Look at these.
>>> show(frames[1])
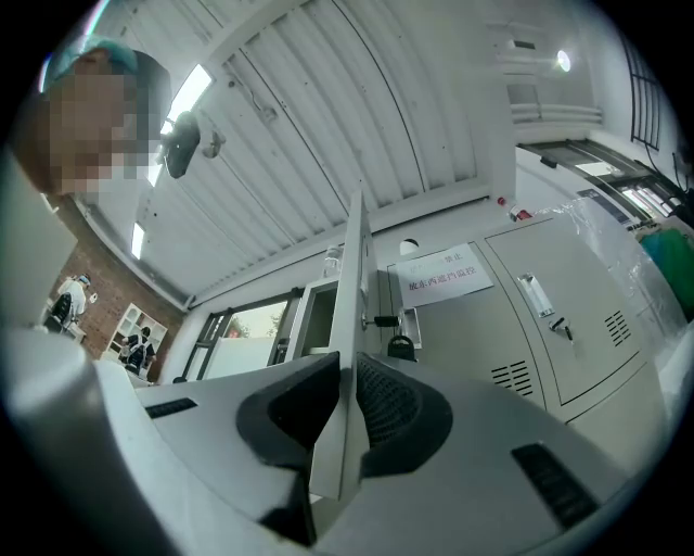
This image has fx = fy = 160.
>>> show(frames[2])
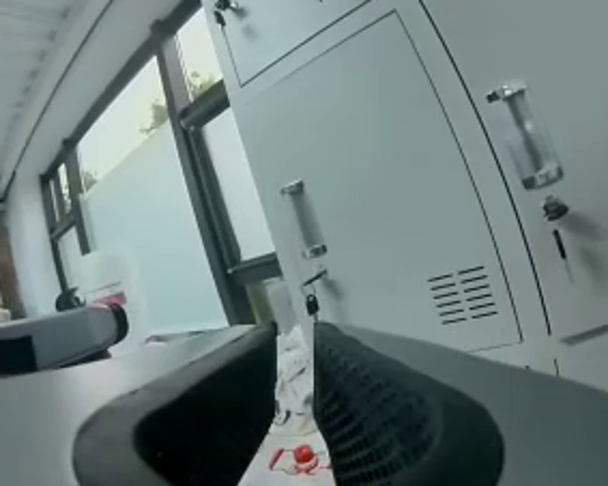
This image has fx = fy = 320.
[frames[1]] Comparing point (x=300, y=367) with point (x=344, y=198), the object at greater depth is point (x=344, y=198).
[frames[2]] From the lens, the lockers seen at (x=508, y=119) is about 1 ft away.
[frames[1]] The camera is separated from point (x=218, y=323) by 9 ft.
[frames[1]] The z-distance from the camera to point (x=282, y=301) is 7 ft.
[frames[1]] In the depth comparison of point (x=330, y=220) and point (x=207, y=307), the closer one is point (x=330, y=220).
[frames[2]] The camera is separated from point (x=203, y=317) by 6 ft.
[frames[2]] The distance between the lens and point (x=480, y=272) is 1 ft.
